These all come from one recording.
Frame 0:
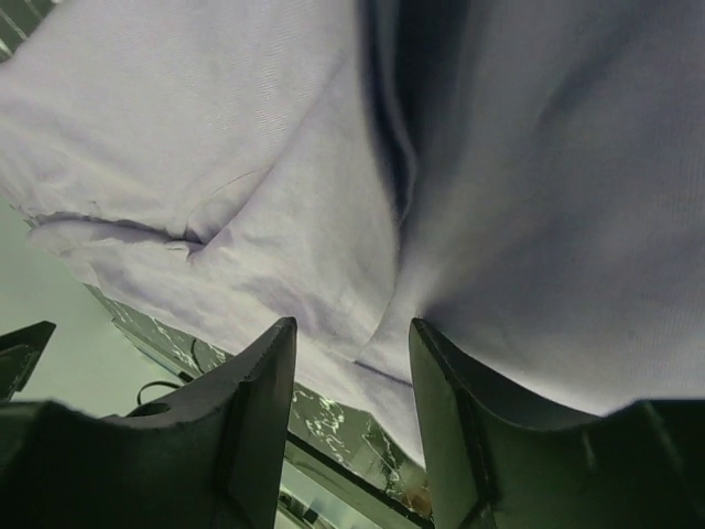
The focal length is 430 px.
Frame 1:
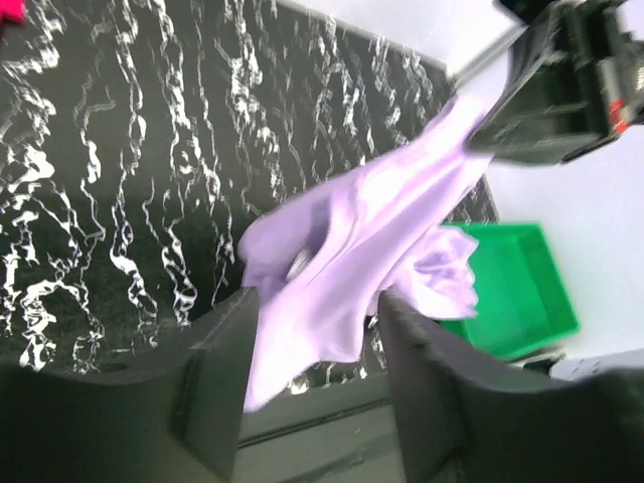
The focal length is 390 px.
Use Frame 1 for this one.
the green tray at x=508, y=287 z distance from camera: 32.4 in
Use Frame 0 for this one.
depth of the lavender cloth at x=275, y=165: 5.5 in
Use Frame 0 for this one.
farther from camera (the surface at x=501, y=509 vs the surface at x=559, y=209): the surface at x=559, y=209
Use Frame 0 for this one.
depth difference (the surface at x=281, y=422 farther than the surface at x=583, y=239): 0.8 in
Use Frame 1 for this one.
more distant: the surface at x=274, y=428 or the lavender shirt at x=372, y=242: the surface at x=274, y=428
